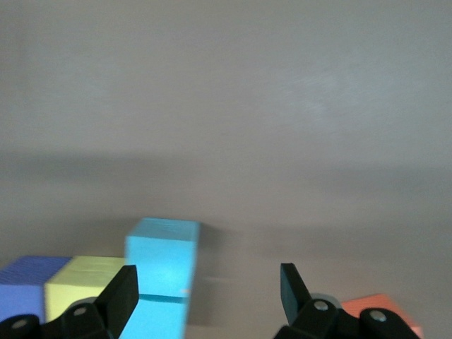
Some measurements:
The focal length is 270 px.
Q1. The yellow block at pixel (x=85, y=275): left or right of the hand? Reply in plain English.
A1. Left, that's it.

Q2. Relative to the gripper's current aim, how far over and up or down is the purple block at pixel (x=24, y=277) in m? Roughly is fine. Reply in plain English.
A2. 0.19 metres left and 0.06 metres down to line up with the purple block at pixel (x=24, y=277).

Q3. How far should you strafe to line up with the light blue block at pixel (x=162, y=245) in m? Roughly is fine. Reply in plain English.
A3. Close to 0.05 metres left.

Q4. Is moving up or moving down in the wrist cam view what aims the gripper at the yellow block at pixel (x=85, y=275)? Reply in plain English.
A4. Down, toward the yellow block at pixel (x=85, y=275).

